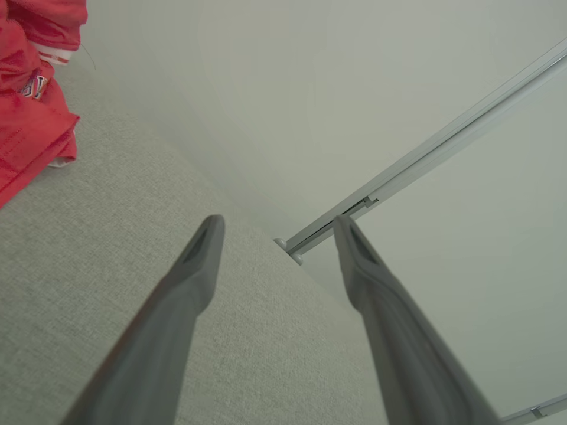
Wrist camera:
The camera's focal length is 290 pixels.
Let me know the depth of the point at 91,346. 17.8 centimeters.
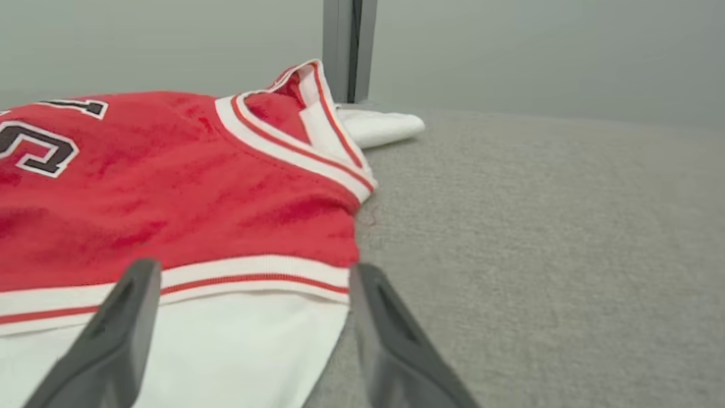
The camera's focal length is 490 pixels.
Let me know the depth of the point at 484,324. 19.2 centimeters.
